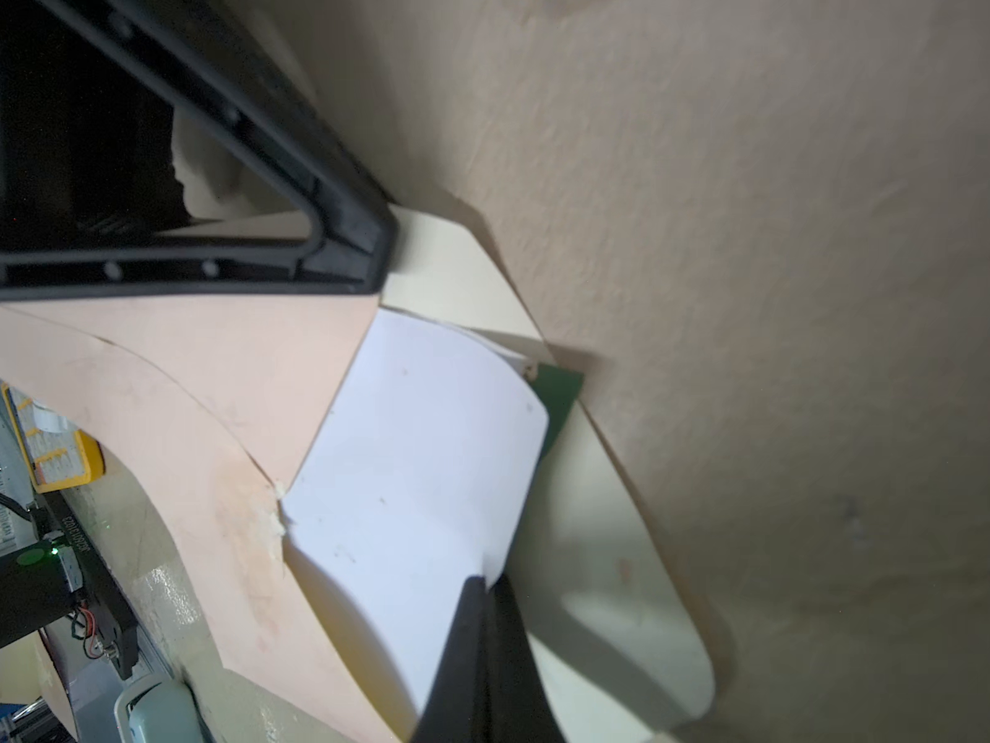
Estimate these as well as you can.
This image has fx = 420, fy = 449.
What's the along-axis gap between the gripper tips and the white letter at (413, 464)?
0.6 in
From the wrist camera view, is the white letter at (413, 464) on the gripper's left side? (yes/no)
yes
